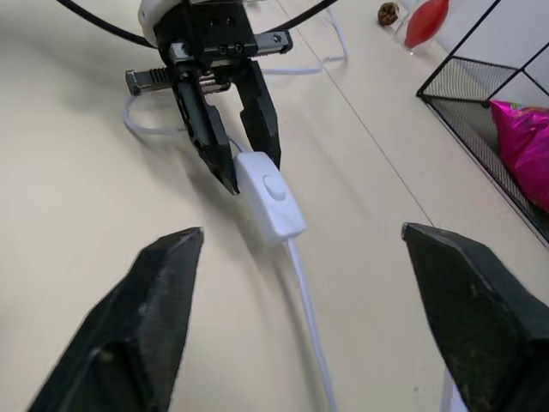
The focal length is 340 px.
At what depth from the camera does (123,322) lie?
6.1 cm

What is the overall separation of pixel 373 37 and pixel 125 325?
0.633m

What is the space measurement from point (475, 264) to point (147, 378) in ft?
0.226

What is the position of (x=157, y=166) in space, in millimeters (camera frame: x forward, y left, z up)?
(231, 77, 27)

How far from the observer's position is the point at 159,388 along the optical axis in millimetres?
66

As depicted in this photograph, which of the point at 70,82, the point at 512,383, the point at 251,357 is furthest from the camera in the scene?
the point at 70,82

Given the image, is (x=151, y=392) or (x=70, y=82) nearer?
(x=151, y=392)

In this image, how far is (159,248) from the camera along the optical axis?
0.267 ft

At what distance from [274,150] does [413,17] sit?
525 millimetres

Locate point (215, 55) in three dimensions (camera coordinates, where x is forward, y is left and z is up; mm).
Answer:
(201, 32, 89)

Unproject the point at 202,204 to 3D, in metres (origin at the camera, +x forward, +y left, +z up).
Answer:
(0.226, 0.045, 0.001)

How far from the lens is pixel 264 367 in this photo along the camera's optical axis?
179mm

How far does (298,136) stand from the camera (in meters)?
0.322

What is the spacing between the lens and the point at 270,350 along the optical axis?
0.186m

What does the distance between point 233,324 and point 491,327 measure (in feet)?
0.475

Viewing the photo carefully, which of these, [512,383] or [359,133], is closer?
[512,383]

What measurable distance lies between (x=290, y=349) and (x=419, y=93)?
1.515ft

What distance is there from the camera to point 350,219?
28.0 cm

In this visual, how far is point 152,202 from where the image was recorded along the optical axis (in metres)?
0.213

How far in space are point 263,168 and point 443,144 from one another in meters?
0.348

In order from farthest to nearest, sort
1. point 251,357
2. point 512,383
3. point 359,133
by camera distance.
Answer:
1. point 359,133
2. point 251,357
3. point 512,383

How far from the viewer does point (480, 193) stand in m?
0.422

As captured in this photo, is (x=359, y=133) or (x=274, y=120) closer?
(x=274, y=120)
